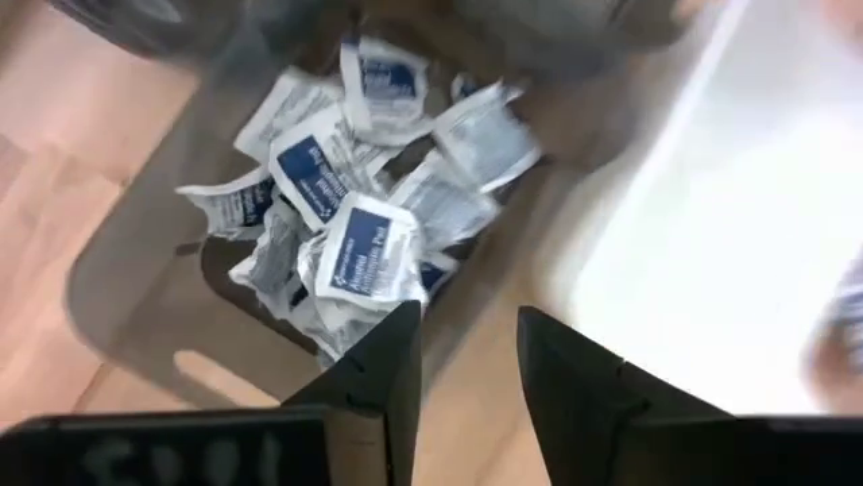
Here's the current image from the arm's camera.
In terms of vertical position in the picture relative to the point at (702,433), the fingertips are further up.
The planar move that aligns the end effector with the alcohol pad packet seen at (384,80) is 0.035 m to the left and 0.059 m up.
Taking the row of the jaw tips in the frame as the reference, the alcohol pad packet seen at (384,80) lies above it.
